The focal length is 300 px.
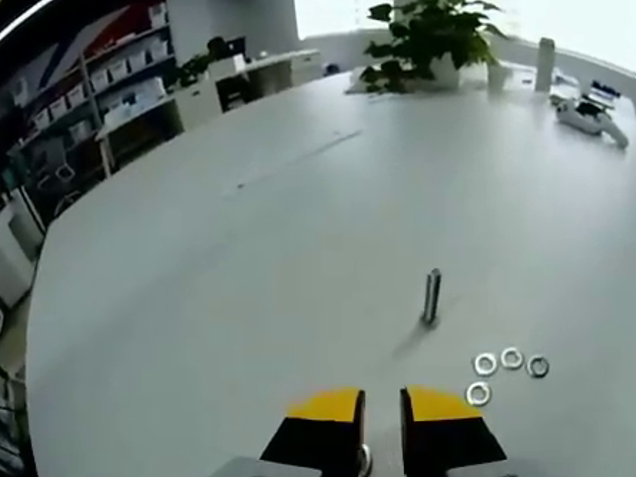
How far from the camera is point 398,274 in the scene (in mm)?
274

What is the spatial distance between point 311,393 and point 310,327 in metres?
0.06

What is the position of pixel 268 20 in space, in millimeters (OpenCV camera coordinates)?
(-919, -3261, 3687)

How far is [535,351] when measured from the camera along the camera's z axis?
0.18m

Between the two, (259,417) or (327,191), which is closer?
(259,417)

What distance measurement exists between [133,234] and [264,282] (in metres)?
0.30

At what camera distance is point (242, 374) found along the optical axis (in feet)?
0.74

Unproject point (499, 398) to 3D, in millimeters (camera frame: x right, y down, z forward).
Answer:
(123, 114, 163)

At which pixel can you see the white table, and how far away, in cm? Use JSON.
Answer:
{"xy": [244, 249], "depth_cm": 34.9}

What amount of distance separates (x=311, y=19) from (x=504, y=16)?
2435 mm

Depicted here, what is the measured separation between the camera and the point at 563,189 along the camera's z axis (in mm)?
325

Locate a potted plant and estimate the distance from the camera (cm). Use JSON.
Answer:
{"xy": [426, 27], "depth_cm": 65.4}

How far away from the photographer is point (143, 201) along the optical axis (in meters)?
0.54

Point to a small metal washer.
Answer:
(365, 460)

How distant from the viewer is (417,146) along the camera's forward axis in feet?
1.56

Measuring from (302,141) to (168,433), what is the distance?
528 millimetres

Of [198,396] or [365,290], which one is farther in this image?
[365,290]

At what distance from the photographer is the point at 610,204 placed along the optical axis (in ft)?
0.92

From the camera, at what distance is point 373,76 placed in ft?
2.43
